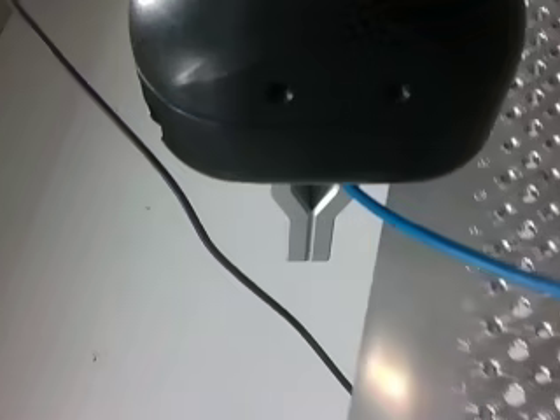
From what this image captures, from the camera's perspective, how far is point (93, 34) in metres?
1.57

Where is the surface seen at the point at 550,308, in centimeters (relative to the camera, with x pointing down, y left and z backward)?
(4.5, -12.1, -24.1)

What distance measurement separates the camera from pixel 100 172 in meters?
1.33

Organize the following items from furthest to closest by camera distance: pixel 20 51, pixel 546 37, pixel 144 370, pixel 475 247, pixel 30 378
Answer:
pixel 20 51 > pixel 30 378 > pixel 144 370 > pixel 546 37 > pixel 475 247

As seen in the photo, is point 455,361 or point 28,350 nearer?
point 455,361

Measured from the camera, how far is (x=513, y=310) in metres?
0.25

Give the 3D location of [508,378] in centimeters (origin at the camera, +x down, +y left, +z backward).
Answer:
(7.4, -10.1, -23.5)

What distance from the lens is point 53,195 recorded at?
54.07 inches

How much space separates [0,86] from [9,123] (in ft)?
0.63

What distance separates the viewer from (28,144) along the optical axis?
152.3cm

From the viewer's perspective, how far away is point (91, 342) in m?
1.10

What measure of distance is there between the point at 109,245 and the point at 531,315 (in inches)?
42.80

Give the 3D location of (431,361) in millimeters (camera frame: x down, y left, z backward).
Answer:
(72, -72, -253)

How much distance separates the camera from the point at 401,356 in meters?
0.26

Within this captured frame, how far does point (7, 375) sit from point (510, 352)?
1.19 metres

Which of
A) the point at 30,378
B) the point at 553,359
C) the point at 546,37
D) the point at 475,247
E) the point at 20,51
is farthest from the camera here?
the point at 20,51

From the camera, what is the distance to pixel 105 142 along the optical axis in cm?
137.9

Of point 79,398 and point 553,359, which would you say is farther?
point 79,398

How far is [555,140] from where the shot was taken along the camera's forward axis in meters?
0.28

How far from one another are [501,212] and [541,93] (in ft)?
0.24

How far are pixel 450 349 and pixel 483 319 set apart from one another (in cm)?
2.1

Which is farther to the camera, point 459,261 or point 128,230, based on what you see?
point 128,230

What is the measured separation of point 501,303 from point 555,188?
0.07 metres
